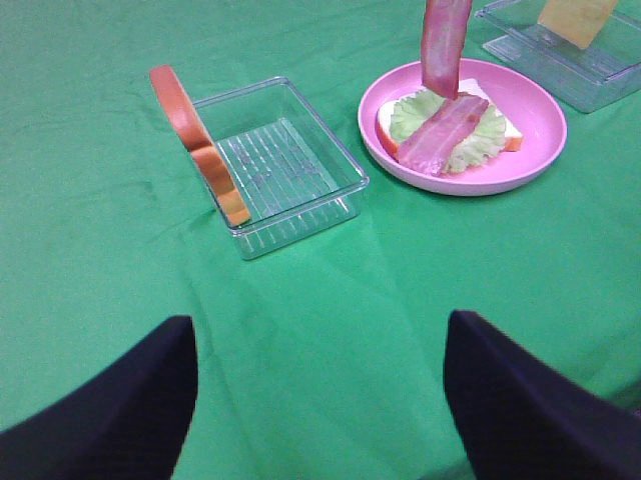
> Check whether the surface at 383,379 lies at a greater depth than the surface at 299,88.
no
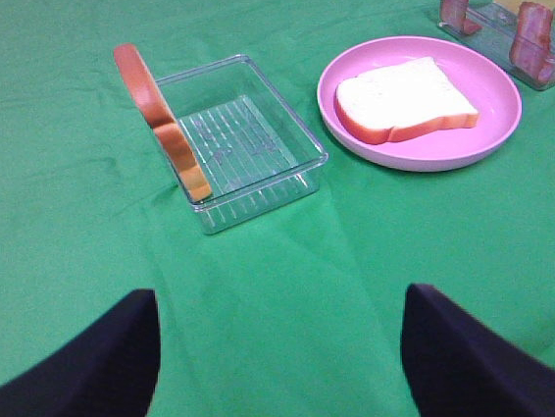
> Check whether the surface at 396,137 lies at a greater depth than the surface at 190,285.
yes
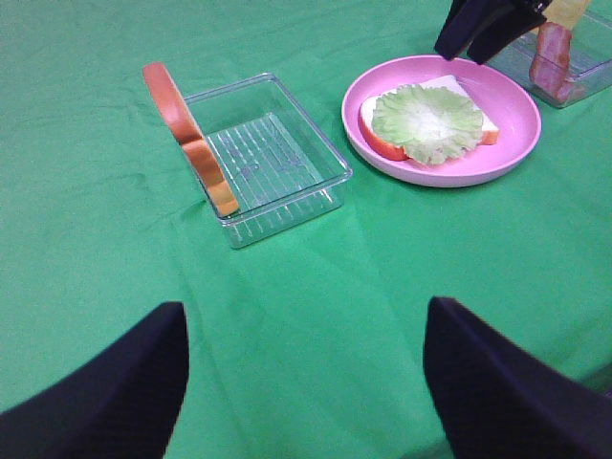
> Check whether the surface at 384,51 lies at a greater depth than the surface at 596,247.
yes
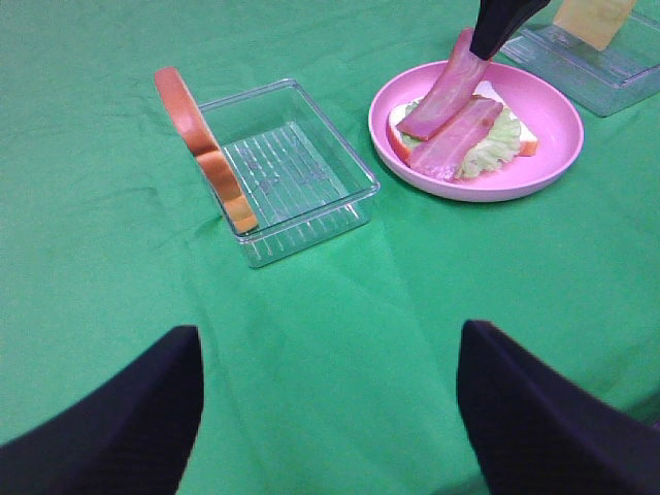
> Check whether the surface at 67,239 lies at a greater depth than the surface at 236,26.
no
